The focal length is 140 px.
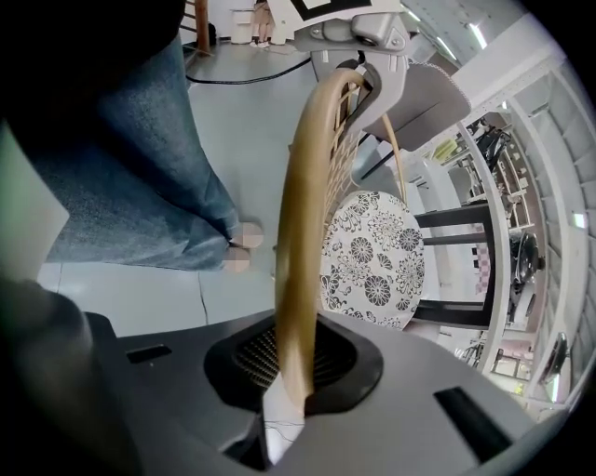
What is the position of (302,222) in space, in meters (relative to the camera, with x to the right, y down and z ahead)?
(0.002, -0.007, 0.061)

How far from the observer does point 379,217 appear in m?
0.38

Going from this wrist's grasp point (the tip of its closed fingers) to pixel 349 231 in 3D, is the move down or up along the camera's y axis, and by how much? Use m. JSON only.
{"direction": "up", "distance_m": 0.068}

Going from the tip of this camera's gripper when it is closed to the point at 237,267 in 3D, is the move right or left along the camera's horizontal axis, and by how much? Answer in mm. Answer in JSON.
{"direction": "left", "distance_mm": 350}

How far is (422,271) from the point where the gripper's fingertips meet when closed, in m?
0.52

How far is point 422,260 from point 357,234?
0.966ft

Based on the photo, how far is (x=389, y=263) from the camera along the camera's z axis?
1.244ft

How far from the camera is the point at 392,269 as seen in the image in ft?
1.24

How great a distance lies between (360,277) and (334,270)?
9.3cm

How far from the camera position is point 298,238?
0.202ft

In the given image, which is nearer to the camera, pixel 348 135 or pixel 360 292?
pixel 348 135

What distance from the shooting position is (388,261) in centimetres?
38.0

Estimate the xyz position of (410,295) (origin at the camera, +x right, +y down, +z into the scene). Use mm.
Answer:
(360, 186, 365)

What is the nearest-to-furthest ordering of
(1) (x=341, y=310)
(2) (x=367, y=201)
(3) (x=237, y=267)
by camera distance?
(1) (x=341, y=310), (2) (x=367, y=201), (3) (x=237, y=267)

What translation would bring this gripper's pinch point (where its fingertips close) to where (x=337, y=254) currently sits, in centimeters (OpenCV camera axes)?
(9.8, -1.4, 21.6)

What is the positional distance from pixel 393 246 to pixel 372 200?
16.1cm

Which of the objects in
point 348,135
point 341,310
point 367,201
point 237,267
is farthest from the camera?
point 237,267

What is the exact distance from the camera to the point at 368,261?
1.187 feet

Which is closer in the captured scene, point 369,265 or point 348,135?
point 348,135

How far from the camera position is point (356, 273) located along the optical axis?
34.0cm

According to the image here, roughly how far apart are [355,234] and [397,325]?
0.983ft

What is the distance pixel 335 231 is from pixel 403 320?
0.35 meters

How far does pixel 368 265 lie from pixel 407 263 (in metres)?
0.17

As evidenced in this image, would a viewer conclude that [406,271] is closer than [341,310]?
No

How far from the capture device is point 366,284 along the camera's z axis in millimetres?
340

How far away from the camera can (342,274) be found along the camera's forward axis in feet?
1.04

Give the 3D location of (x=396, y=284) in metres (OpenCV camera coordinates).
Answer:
(0.298, 0.145, 0.367)
